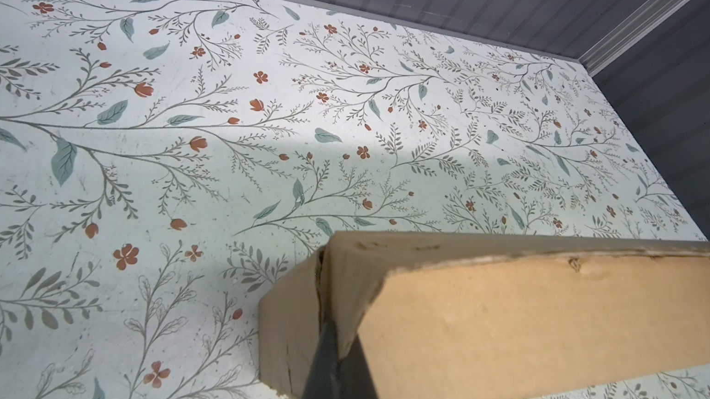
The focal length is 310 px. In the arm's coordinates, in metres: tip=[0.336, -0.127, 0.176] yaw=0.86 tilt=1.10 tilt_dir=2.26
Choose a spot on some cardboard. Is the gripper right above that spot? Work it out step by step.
Cardboard: at (485, 320)
Where the gripper would land: (294, 358)
Gap right in the image ≈ 0.056 m
Gap up in the image ≈ 0.007 m
Image right, in the arm's axes = (cos(yaw), sin(yaw)) = (cos(0.86), sin(0.86)) = (0.652, 0.758)
Image up, in the arm's axes = (-sin(yaw), cos(yaw)) = (-0.758, 0.652)
Move = gap right × image right + gap up × image up = 0.056 × (0.652, 0.758) + 0.007 × (-0.758, 0.652) = (0.031, 0.047) m
Goal = tip + move = (0.336, -0.127) + (0.031, 0.047) = (0.367, -0.080) m
Length of the move = √(0.031² + 0.047²) = 0.056 m
Lined up (within 0.02 m)? 0.056 ≥ 0.02, so no
